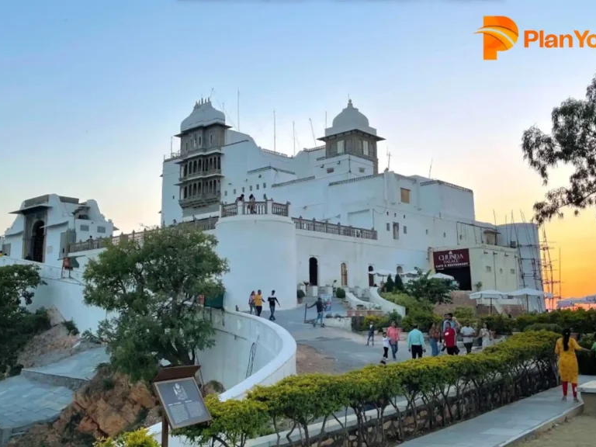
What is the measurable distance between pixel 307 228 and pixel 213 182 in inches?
842

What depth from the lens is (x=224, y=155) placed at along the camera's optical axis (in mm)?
54071

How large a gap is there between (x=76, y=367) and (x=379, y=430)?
79.2 feet

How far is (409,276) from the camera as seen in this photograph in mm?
37943

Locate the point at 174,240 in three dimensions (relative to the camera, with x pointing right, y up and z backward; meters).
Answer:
(-4.21, -0.57, -20.83)

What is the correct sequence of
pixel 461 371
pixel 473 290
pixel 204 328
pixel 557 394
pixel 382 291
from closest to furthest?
1. pixel 461 371
2. pixel 557 394
3. pixel 204 328
4. pixel 382 291
5. pixel 473 290

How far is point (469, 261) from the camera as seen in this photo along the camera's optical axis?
42.3 m

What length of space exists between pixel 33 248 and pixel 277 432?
48009 mm

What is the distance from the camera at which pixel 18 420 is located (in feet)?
80.3

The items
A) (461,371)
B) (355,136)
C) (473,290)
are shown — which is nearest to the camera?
(461,371)

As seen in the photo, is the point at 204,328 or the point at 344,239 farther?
the point at 344,239

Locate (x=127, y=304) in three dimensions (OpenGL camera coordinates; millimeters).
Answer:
(-5692, -2709, -20438)

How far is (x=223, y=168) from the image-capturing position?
53851 millimetres

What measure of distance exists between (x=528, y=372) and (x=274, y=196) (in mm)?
37100

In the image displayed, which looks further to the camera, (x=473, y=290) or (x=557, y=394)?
(x=473, y=290)

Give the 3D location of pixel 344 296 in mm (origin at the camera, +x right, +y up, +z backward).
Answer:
(2421, -3784, -31724)

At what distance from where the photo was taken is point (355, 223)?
134ft

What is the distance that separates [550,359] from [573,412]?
9.63 feet

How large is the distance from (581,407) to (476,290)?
31135 millimetres

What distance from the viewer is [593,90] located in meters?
16.3

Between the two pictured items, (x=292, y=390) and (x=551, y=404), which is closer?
(x=292, y=390)

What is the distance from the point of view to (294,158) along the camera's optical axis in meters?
55.1

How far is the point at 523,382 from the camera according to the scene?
41.9ft
